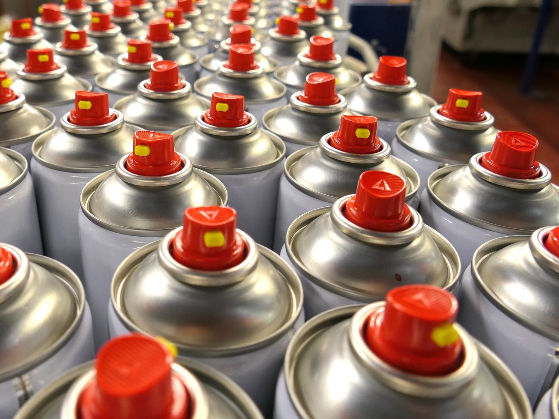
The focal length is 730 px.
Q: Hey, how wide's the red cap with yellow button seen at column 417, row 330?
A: ~0.027 m.
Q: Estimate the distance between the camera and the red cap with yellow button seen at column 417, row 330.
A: ~0.201 m.
